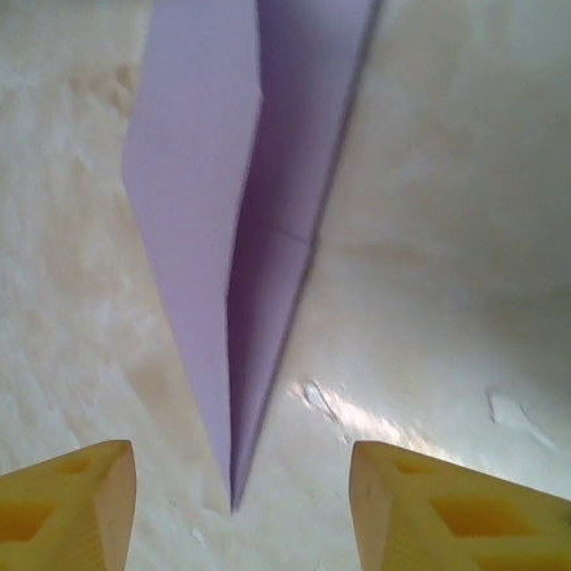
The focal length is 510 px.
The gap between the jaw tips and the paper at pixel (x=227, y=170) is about 10 centimeters.
